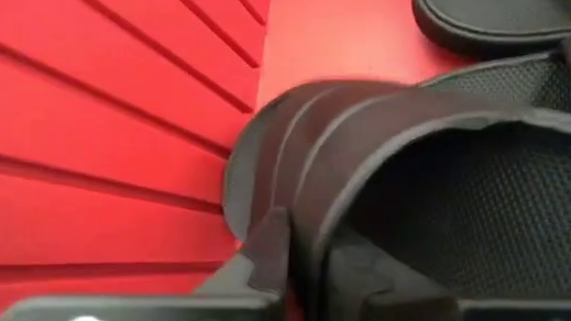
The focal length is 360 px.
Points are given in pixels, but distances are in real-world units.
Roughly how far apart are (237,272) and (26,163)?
82 millimetres

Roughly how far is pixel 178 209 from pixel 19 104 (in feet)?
0.256

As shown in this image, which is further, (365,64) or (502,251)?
(365,64)

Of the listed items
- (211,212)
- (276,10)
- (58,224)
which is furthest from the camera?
(276,10)

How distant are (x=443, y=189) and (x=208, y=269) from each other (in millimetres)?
117

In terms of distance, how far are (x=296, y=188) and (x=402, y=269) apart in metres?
0.041

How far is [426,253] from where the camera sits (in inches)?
5.48

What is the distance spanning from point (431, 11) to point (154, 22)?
0.133 meters

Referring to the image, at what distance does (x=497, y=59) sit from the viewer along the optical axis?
168mm

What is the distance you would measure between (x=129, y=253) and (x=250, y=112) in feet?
0.357

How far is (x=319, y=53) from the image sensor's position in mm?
223

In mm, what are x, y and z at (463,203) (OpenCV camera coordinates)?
(64, 16, 131)

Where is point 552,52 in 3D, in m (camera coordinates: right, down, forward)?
(0.105, -0.043, 0.146)

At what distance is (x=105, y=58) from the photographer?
126 mm

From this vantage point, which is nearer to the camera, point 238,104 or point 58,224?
point 58,224

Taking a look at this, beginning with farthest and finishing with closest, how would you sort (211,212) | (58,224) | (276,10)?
1. (276,10)
2. (211,212)
3. (58,224)

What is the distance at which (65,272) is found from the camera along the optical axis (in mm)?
113

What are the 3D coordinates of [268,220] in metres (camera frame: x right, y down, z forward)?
(-0.004, 0.015, 0.092)

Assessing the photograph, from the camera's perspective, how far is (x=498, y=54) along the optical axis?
0.166m

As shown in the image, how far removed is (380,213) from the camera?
0.472ft

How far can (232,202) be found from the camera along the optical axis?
0.587 ft

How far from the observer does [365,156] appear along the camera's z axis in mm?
82

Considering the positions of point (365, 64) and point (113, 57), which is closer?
point (113, 57)
